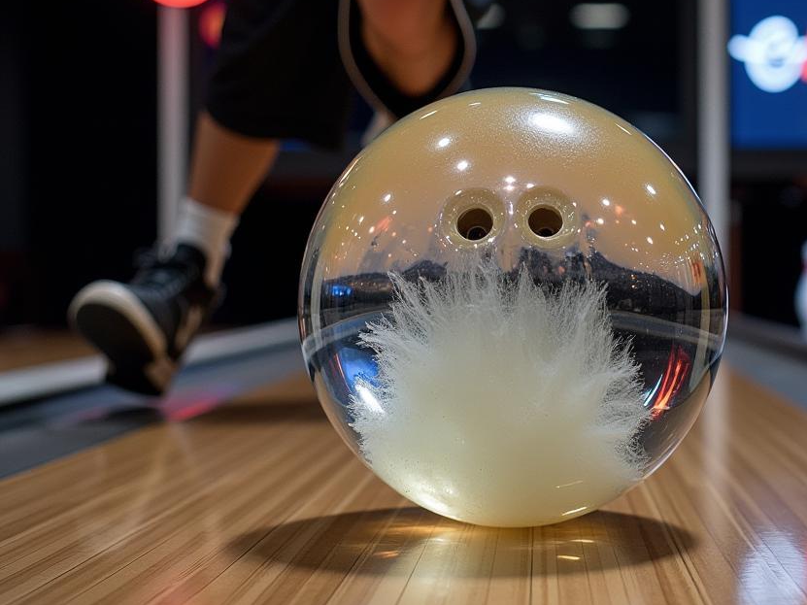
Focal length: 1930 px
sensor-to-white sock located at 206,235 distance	3.04 metres.
